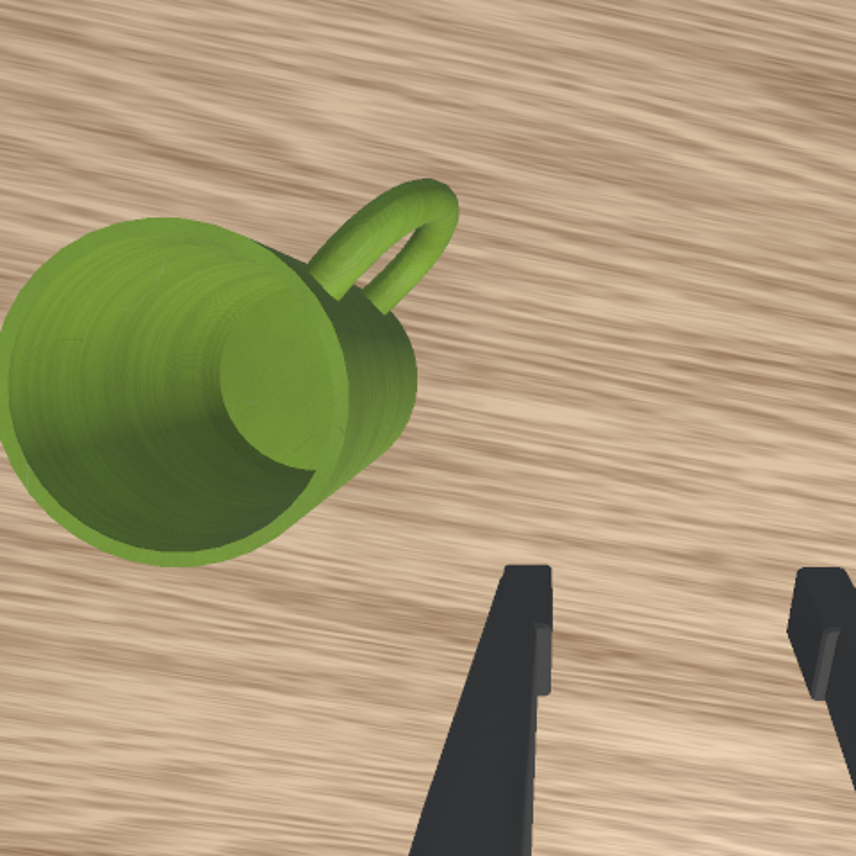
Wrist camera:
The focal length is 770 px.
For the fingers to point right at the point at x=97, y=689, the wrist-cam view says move down.
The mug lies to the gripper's left.
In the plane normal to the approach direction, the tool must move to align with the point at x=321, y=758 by 0.102 m left and 0.142 m down.
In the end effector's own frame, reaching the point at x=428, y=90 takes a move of 0.063 m left, 0.070 m up and 0.168 m forward.
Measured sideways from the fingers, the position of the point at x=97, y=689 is 0.178 m left.
